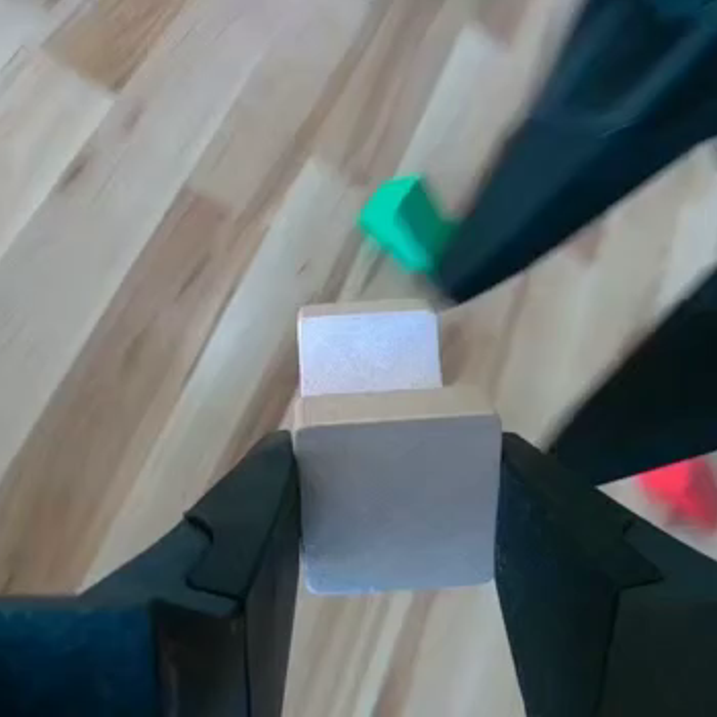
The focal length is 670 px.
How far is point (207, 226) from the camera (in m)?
0.301
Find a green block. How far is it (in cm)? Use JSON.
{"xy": [402, 222], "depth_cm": 31.7}
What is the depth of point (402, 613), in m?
0.293
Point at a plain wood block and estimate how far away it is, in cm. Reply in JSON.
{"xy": [398, 449], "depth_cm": 9.4}
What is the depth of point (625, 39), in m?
0.114
